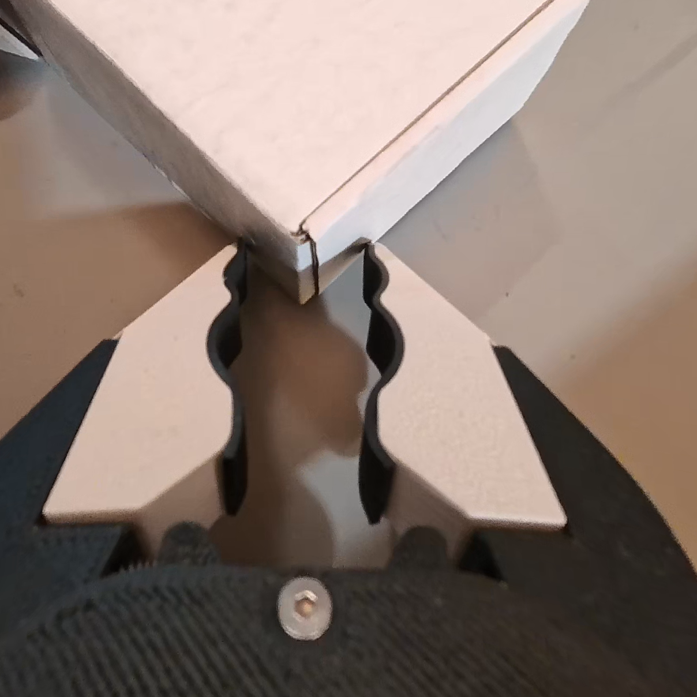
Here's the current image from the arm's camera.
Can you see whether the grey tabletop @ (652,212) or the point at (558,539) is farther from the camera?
grey tabletop @ (652,212)
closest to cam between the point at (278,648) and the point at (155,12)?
point at (278,648)
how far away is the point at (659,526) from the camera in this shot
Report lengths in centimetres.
7.0
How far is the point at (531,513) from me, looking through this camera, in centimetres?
6.9
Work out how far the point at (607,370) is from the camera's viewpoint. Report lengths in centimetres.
15.9
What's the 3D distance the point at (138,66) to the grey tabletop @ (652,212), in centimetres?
17.4
